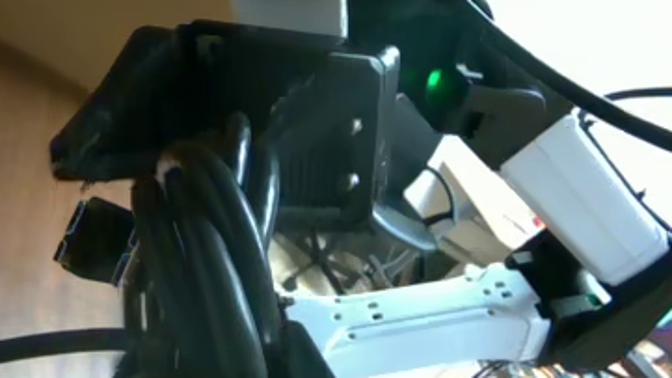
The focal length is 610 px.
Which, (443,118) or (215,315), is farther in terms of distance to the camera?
(443,118)

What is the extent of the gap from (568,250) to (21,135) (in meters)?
0.580

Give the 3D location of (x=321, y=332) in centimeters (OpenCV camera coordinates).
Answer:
(-1.3, 10.3, 45.2)

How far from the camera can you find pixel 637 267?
471 millimetres

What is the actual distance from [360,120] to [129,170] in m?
0.090

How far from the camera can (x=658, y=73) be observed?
3210 mm

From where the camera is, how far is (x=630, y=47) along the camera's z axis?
308.0cm

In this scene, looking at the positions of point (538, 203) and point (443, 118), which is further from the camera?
point (538, 203)

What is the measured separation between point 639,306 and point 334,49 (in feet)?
1.171

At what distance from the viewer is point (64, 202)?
64.2 cm

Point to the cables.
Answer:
(205, 276)

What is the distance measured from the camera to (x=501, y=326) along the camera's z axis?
1.595 feet

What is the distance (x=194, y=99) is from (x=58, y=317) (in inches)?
14.44

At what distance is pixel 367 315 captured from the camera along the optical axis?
0.473 meters

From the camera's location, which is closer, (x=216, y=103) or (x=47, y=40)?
(x=216, y=103)

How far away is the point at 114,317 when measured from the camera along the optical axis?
582 millimetres

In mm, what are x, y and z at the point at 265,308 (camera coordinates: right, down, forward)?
(-10, 17, 86)

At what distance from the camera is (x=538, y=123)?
1.158ft
